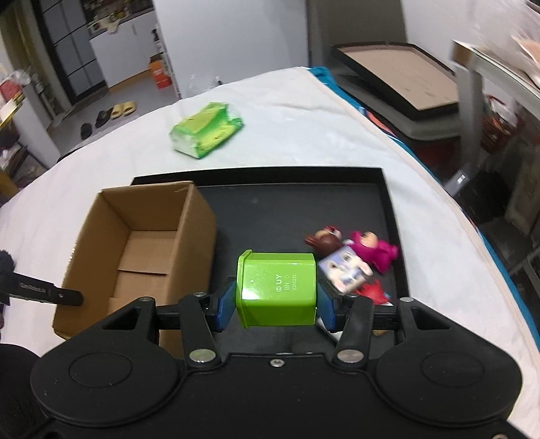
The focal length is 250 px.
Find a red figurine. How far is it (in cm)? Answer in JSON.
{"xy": [379, 253], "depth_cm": 27.7}
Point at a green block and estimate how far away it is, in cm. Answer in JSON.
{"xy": [276, 293], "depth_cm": 12.4}
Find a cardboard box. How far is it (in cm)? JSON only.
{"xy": [147, 239], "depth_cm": 33.4}
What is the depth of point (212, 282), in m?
0.302
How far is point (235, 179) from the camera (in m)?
0.376
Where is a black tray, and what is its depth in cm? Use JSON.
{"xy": [265, 209], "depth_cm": 35.6}
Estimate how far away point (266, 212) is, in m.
0.353
